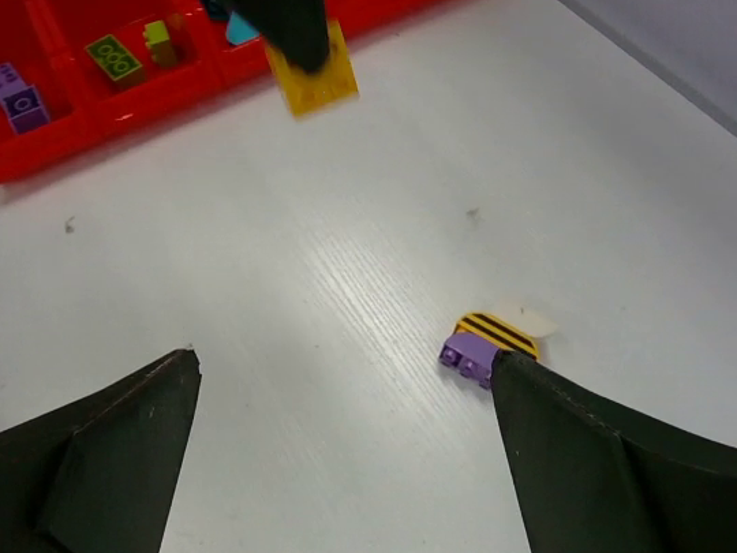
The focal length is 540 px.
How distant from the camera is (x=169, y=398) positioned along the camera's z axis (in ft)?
0.414

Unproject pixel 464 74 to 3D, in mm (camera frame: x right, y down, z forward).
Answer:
(96, -203, 547)

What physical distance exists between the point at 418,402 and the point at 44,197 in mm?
380

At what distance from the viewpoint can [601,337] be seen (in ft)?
1.374

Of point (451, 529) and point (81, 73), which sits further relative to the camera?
point (81, 73)

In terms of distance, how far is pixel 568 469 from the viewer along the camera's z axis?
9.6cm

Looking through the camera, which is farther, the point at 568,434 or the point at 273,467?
the point at 273,467

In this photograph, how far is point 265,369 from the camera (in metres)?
0.404

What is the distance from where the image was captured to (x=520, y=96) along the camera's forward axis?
0.533 meters

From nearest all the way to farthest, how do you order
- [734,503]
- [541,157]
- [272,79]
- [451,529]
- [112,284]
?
[734,503] → [451,529] → [112,284] → [541,157] → [272,79]

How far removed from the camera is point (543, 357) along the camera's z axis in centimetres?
41.1

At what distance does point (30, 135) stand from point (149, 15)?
209 millimetres

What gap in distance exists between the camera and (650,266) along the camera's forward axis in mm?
448

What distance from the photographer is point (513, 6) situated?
1.953 feet

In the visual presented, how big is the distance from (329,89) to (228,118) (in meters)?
0.322

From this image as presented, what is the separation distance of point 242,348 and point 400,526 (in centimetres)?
17.2

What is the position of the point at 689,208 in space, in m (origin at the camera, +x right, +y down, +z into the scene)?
(0.277, -0.059, 0.474)

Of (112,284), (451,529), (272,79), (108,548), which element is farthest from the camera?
(272,79)

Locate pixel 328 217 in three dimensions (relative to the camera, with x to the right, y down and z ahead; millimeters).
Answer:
(-35, -51, 467)

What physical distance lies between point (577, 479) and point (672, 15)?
59.7 centimetres

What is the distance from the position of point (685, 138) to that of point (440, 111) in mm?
227

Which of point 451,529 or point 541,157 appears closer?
point 451,529

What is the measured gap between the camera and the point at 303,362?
40.7 cm
